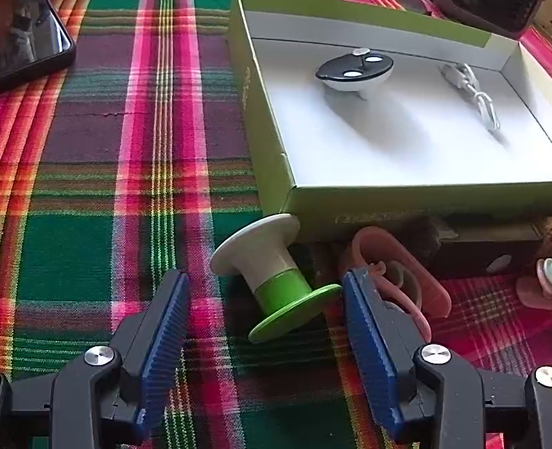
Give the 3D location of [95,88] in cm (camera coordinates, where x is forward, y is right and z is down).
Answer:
(18.0, -9.3, -6.8)

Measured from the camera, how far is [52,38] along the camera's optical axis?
0.182 metres

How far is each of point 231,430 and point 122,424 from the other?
5.8 cm

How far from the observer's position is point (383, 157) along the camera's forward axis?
0.193 m

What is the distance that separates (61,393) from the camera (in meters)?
0.066

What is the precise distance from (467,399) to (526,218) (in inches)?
5.28

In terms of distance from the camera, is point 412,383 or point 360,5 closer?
point 412,383

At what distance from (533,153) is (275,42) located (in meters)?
0.194

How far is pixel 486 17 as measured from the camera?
31.8cm

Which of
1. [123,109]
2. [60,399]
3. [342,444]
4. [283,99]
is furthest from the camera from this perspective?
[283,99]

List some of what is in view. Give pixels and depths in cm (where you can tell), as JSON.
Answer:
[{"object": "coiled white cable", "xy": [473, 91]}, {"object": "plaid tablecloth", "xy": [112, 140], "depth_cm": 16.6}, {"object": "small black-and-white round gadget", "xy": [353, 70], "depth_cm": 19.9}]

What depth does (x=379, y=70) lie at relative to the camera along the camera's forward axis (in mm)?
194

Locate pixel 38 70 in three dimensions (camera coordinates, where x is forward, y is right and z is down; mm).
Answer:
(173, -128, -80)

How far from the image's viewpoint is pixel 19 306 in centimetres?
11.9

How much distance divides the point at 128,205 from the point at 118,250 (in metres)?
0.020

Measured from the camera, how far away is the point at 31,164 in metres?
0.149

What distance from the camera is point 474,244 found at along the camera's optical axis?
14.5 centimetres

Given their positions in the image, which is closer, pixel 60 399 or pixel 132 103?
pixel 60 399
